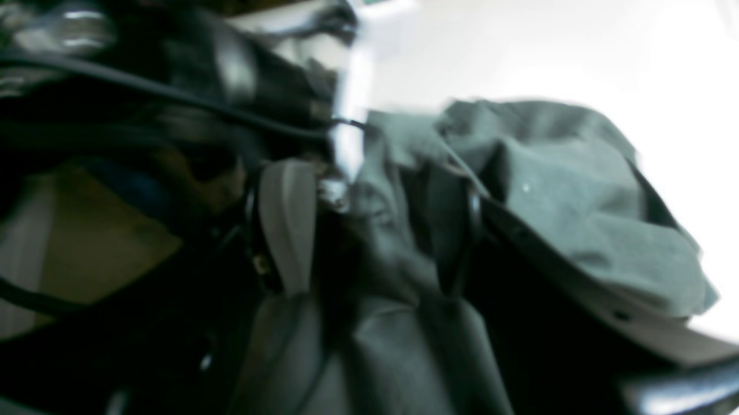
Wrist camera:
1. The spot at pixel <609, 82> is how far from the camera (meters)? Format: JSON
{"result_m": 0.279}
2. 0.16 m — is the spot at pixel <685, 77> closer than that to the camera? Format: JSON
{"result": false}
3. What distance is the spot at pixel <737, 117> from the camera at (meters)? Format: JSON
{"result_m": 0.257}
4. Would you say the spot at pixel <444, 29> sits under 0.6 m away from the camera? Format: JSON
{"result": true}
5. So how far away from us is the spot at pixel <511, 21> in this picture (meters)? Format: JSON
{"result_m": 0.311}
6. Need depth of the spot at pixel <601, 59> from the camera. Measure in meters. Format: JSON
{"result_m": 0.288}
7. Distance of the spot at pixel <556, 40> from camera < 0.1 m? Format: JSON
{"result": false}
